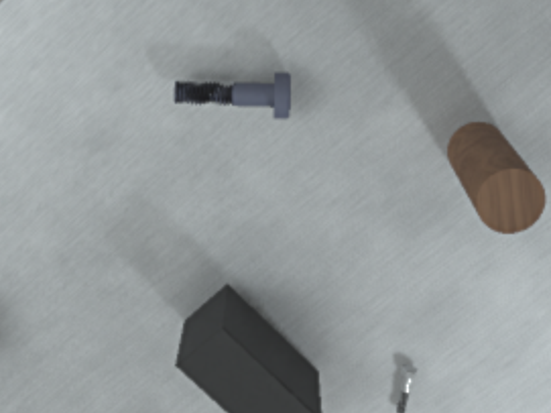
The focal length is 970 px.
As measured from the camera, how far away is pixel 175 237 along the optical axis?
19.81 inches

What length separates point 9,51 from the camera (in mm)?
469

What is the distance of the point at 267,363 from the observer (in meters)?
0.479

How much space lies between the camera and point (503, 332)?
52.2 centimetres

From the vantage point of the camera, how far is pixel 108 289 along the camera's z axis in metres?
0.514

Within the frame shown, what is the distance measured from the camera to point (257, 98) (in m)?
0.460

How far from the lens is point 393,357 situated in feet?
1.731
